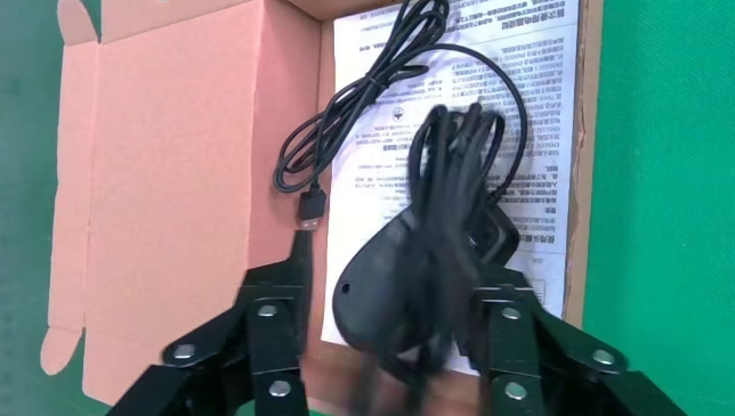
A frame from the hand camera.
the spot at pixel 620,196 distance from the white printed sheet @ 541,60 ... 7.1 centimeters
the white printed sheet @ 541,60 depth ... 23.2 centimeters
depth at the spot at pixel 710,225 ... 19.5 centimeters
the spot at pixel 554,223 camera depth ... 22.5 centimeters
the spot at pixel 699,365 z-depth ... 19.4 centimeters
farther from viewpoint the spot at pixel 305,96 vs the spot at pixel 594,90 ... The spot at pixel 305,96
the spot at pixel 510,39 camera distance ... 24.0 centimeters
